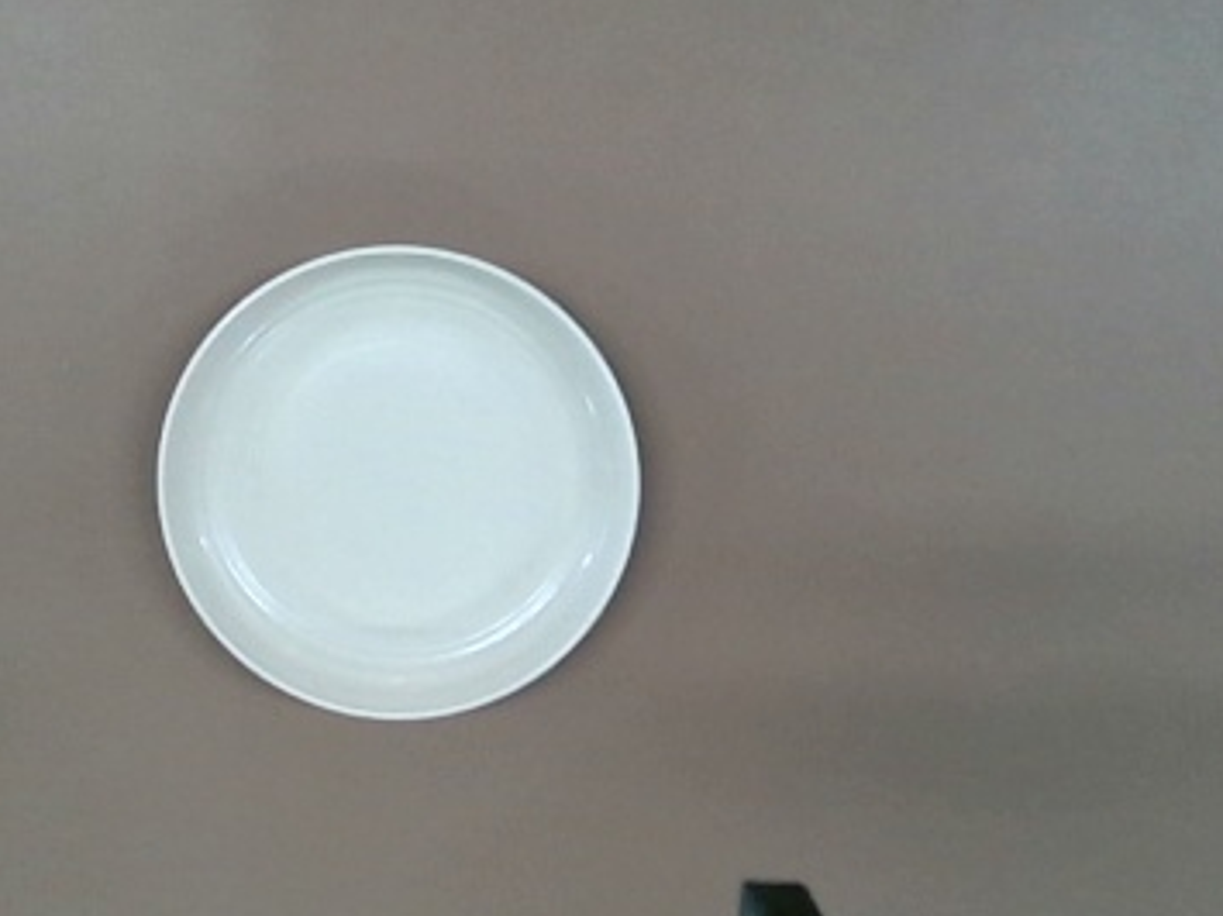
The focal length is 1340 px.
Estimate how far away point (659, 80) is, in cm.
54.7
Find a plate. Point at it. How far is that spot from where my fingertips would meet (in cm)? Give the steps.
Where the fingertips would meet: at (358, 910), depth ≈ 16.4 cm
Plate: at (394, 487), depth ≈ 57.0 cm
Ahead = object depth − fingertip depth = 57.0 − 16.4 = 40.6 cm
Right of the fingertips ≈ -1.1 cm
Down from the fingertips ≈ -3.3 cm
Total distance = √(ahead² + right² + down²) = √(40.6² + (-1.1)² + (-3.3)²) = 40.7 cm
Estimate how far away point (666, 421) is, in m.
0.57
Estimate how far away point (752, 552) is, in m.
0.57
